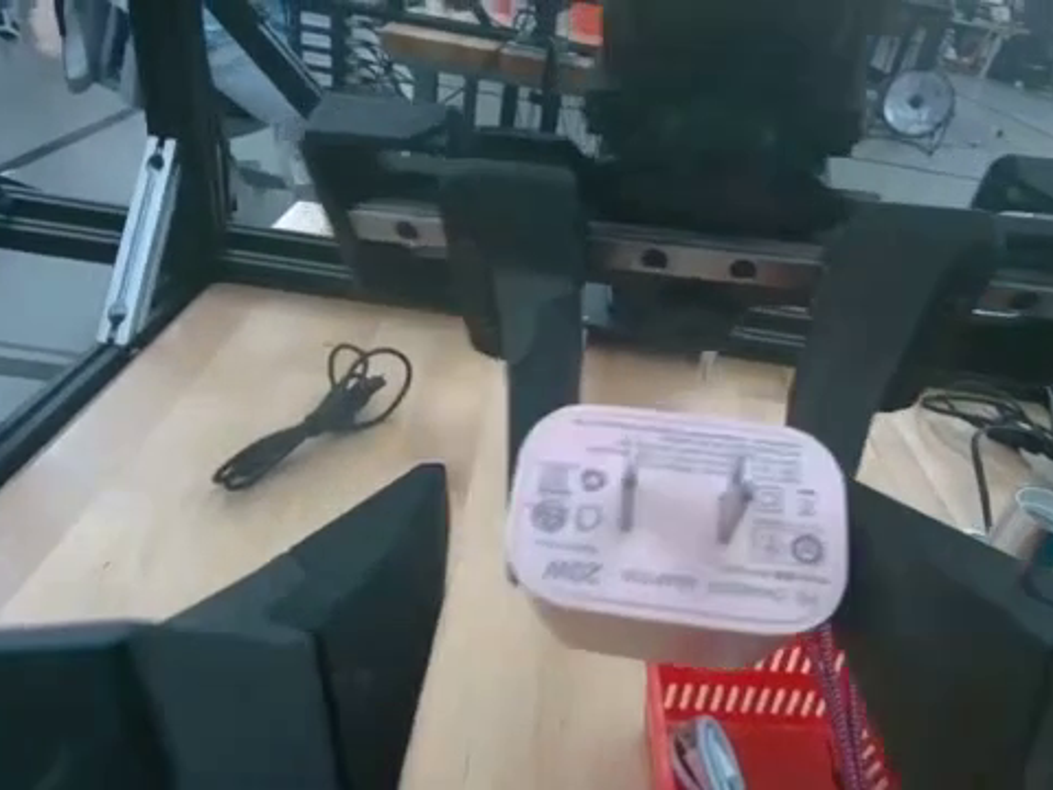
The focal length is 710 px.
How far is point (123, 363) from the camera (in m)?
0.464
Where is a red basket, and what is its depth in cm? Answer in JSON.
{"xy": [764, 701], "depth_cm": 31.3}
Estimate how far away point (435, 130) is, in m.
0.159
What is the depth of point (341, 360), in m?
0.505
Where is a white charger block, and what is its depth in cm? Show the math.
Position in the image: (681, 514)
Edge pixels: (507, 519), (847, 558)
Size in pixels = sqrt((847 - 507)^2 + (558 - 519)^2) = 342 px
Actual size ≈ 4.7 cm
Depth = focal length * actual size / size in pixels = 710 * 4.7 / 342 = 9.8 cm
